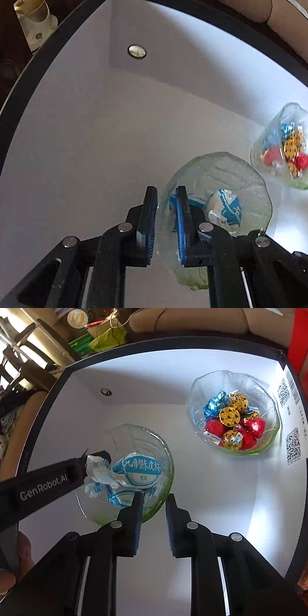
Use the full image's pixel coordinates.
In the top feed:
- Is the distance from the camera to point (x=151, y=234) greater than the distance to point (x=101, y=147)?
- No.
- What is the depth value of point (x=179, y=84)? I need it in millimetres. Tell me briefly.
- In camera coordinates, point (x=179, y=84) has a depth of 195 mm.
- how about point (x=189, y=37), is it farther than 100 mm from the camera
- Yes.
